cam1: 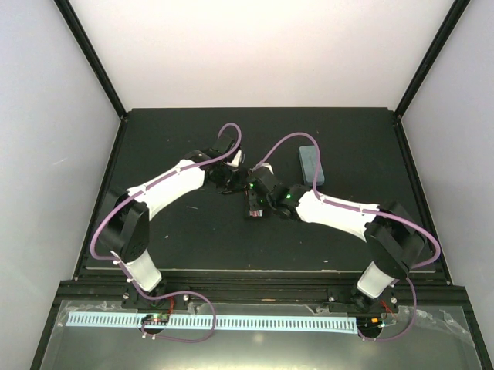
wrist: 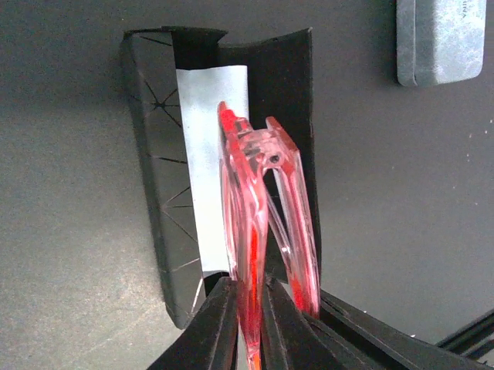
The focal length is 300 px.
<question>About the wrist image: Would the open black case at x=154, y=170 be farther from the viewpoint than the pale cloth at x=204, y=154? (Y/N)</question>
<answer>N</answer>
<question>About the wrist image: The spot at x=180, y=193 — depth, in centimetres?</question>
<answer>15.9</answer>
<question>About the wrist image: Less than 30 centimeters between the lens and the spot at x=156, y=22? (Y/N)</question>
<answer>Y</answer>
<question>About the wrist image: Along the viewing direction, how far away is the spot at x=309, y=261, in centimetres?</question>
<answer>10.1</answer>
